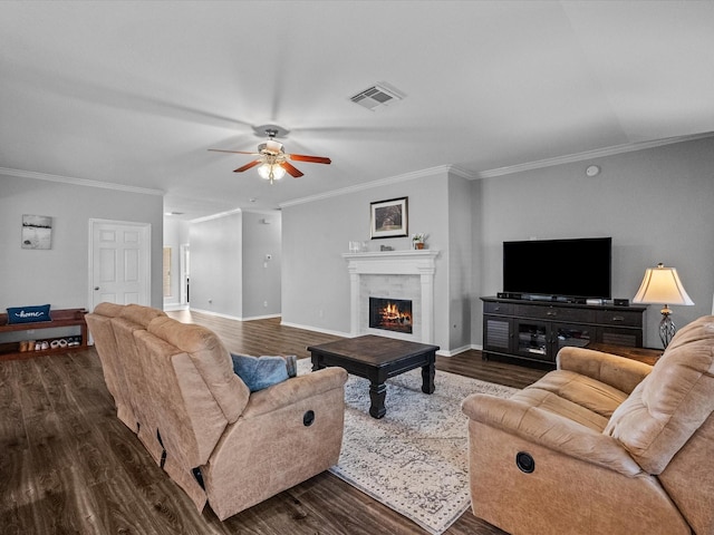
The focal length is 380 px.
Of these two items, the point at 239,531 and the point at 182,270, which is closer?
the point at 239,531

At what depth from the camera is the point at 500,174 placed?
5.45m

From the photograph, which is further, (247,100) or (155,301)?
(155,301)

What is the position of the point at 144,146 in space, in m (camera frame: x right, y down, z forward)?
(-2.47, -1.40, 4.35)

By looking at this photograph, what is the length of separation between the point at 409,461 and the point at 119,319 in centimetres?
215

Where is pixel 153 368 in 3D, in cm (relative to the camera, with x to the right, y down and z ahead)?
(-104, 52, 192)

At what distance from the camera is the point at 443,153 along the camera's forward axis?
4.66 metres

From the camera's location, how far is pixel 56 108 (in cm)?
334

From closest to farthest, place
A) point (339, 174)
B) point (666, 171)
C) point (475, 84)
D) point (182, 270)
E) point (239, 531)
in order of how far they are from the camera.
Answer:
point (239, 531), point (475, 84), point (666, 171), point (339, 174), point (182, 270)

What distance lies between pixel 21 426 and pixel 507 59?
4.58 meters

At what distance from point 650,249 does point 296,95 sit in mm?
4167

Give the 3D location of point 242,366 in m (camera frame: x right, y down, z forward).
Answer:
(-0.61, 0.53, 2.00)

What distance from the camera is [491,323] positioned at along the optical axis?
16.3 ft

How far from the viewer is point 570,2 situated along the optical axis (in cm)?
198

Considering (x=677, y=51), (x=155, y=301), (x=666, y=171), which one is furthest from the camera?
(x=155, y=301)

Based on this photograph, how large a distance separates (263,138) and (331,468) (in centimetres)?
327

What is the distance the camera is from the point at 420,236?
5543mm

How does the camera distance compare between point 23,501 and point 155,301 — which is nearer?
point 23,501

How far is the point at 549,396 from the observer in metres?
2.17

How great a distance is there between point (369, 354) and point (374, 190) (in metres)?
3.59

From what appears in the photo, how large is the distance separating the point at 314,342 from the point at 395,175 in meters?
3.02

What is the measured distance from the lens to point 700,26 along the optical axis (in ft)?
6.67

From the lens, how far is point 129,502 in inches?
80.1
